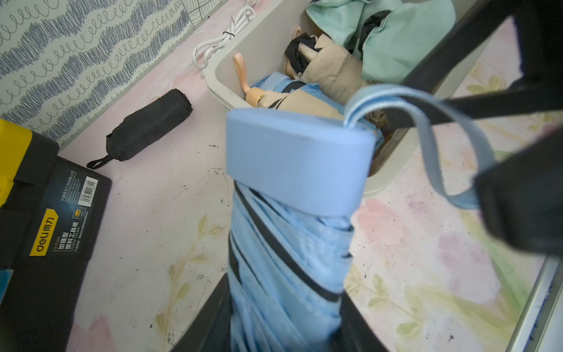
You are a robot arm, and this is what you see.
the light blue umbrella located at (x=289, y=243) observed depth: 6.2 centimeters
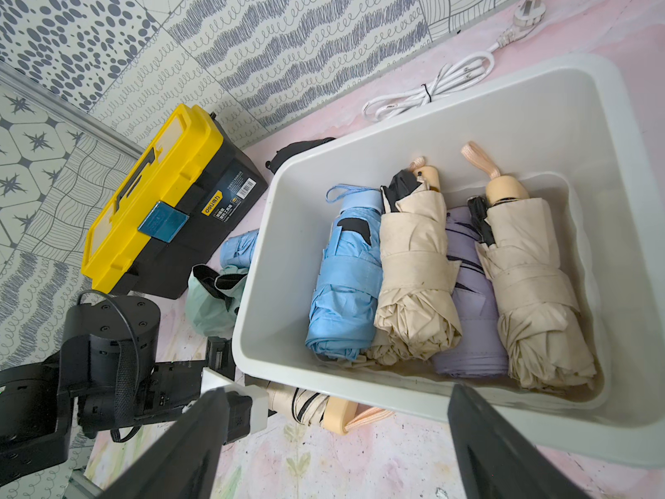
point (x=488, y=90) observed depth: 20.2 centimeters
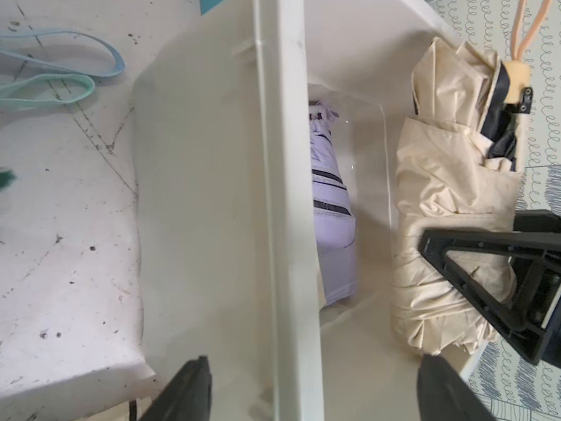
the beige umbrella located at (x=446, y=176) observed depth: 20.2 centimeters
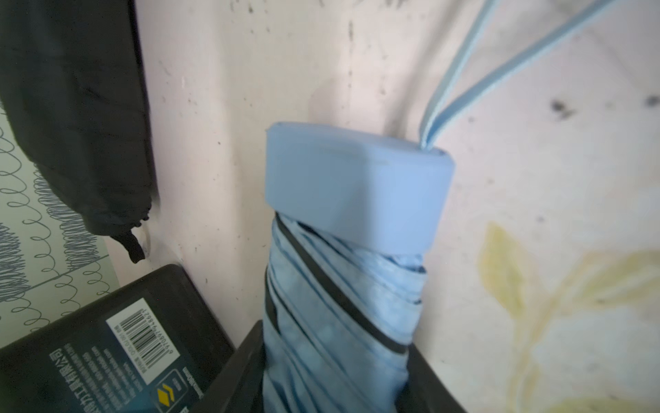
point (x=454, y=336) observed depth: 8.5 centimeters
